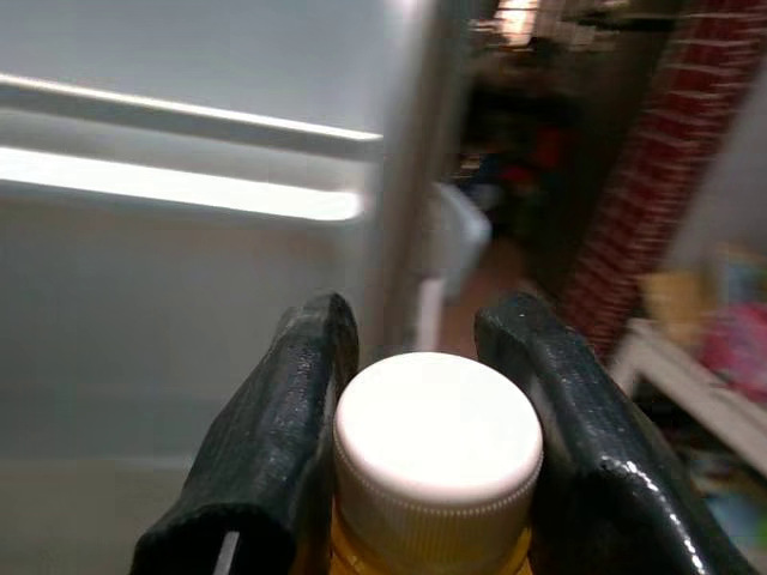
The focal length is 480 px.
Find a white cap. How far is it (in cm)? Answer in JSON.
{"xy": [438, 443], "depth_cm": 6.2}
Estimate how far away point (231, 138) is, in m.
0.266
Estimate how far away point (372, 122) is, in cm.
27.1
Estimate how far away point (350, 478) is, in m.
0.062
